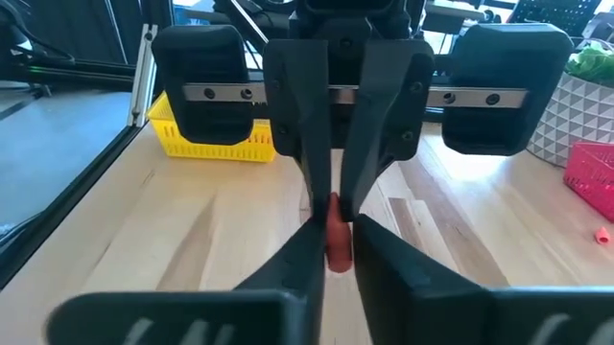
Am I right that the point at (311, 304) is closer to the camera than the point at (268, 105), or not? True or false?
true
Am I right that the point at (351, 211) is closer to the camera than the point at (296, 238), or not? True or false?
false
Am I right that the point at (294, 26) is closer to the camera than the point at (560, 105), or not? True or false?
true
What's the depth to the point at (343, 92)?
Depth: 15.5 cm.
